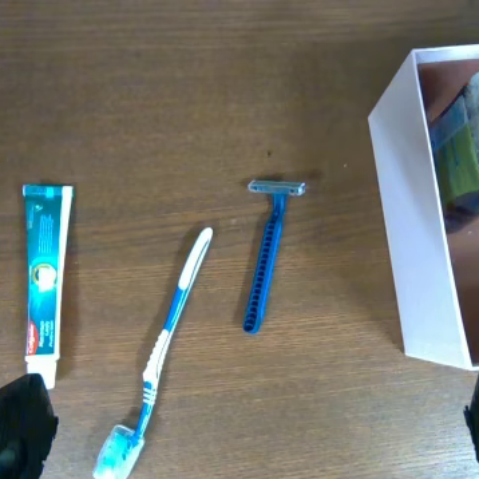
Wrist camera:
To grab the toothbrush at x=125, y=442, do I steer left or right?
My answer: left.
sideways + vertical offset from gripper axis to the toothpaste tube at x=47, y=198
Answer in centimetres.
Shift 16.0 centimetres left and 3.9 centimetres down.
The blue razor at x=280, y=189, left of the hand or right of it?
It's right for the blue razor at x=280, y=189.
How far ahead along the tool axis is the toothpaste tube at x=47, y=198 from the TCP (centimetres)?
Looks like 22.8 centimetres.
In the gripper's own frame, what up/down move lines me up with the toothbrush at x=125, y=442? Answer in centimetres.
Move the gripper 17.6 centimetres down.
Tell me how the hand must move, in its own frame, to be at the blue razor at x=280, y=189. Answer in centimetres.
It's 1.2 centimetres right, 3.7 centimetres down and 24.2 centimetres forward.
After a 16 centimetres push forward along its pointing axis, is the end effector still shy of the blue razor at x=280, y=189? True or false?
True
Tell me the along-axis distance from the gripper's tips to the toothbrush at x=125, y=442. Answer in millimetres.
About 130 millimetres, forward only.
